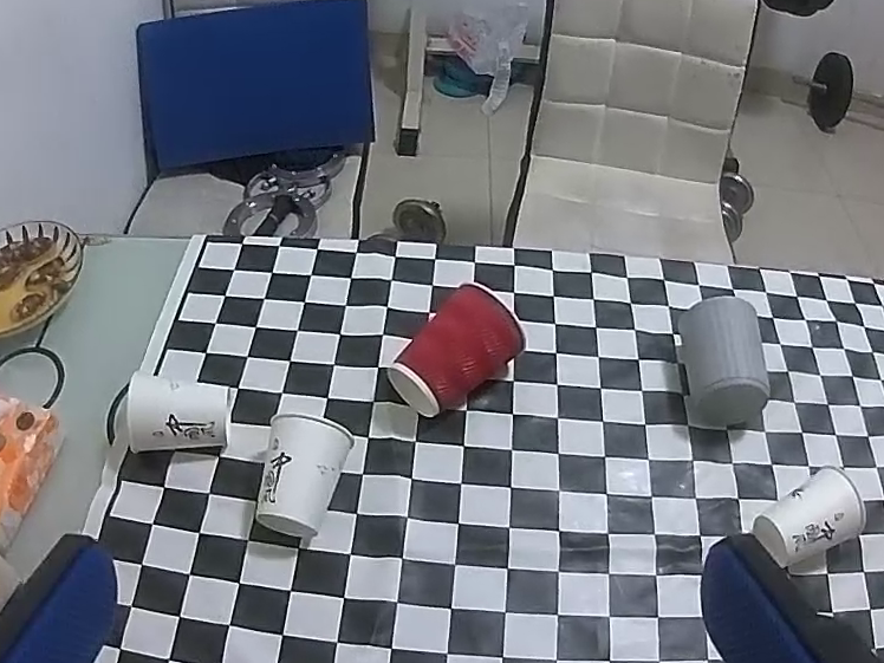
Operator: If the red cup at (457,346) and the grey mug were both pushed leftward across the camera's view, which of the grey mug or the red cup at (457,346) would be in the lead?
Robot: the red cup
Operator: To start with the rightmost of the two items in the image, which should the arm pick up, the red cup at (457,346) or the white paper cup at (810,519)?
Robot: the white paper cup
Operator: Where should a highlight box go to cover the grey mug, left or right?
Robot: right
